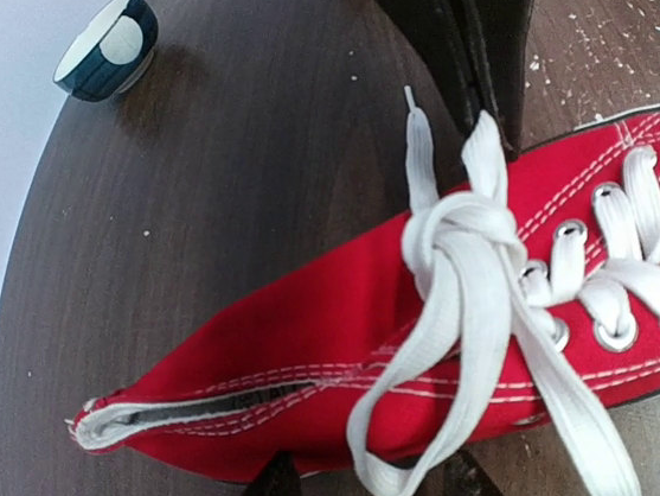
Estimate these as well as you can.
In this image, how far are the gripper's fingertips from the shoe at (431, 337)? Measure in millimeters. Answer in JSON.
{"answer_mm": 46}
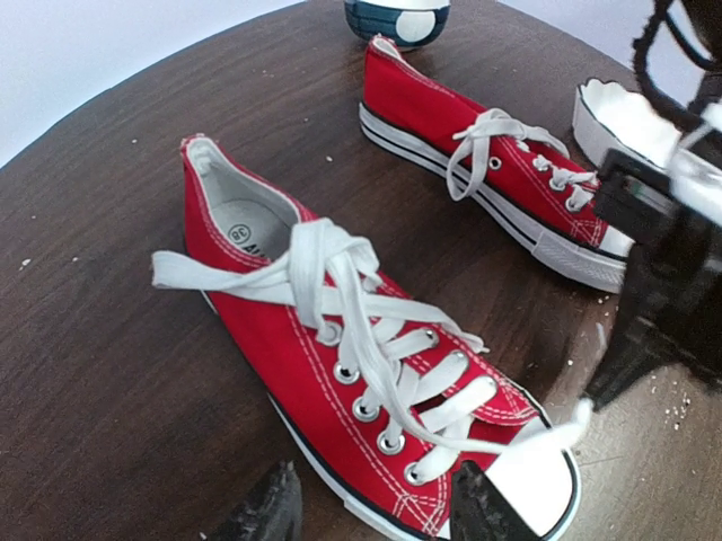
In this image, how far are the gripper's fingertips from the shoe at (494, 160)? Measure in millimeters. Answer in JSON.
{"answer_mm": 193}
